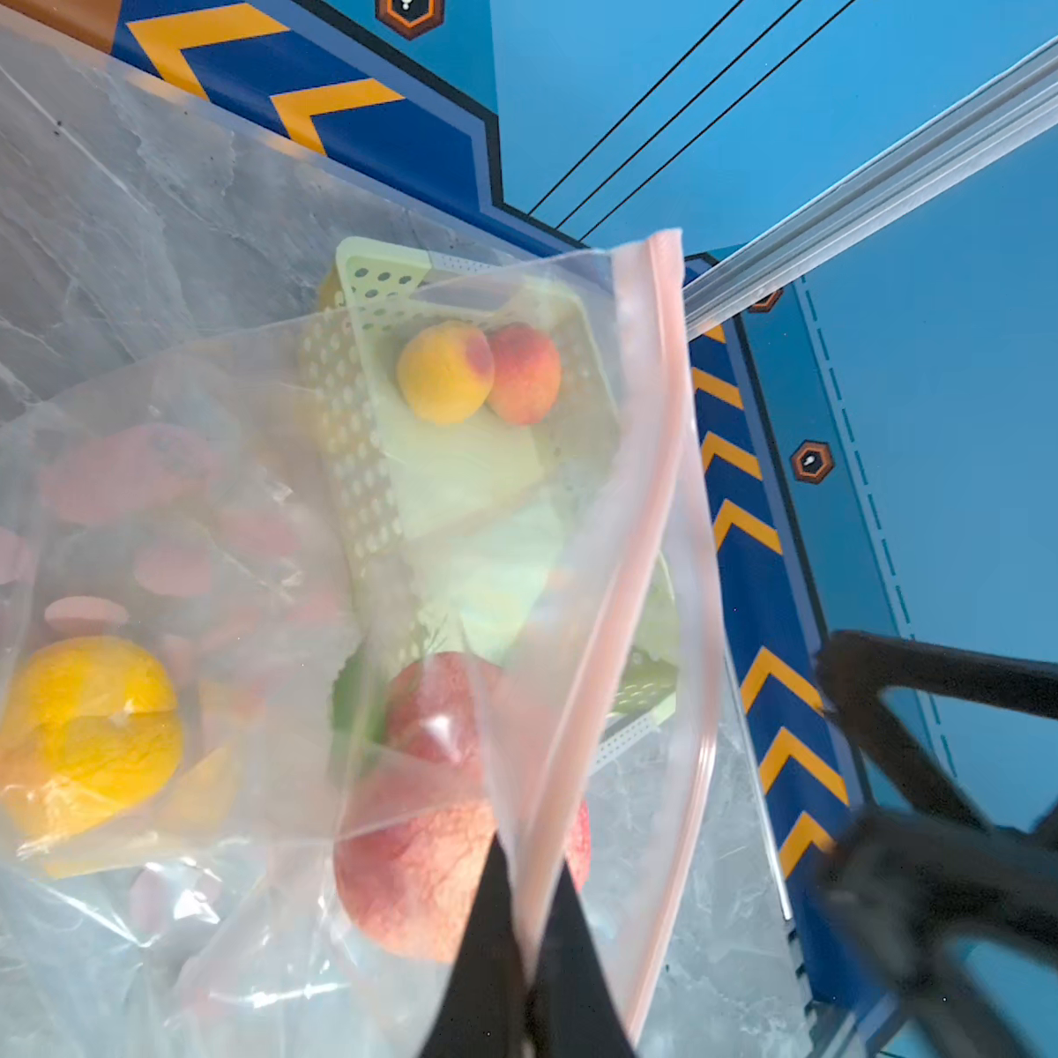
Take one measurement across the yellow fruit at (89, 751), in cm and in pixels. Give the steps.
True size ≈ 7.0 cm
Edge pixels: (38, 651), (121, 812)
Size in pixels = sqrt((121 - 38)^2 + (812 - 651)^2) = 181 px
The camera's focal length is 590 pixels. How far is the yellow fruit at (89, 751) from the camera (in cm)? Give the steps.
Depth = focal length * true size / size in pixels = 590 * 7.0 / 181 = 22.8 cm
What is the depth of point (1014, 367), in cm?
52.8
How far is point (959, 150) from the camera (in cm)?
54.0
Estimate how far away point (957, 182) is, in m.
0.561
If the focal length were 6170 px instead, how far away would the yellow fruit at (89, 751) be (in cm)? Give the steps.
Depth = focal length * true size / size in pixels = 6170 * 7.0 / 181 = 238.6 cm
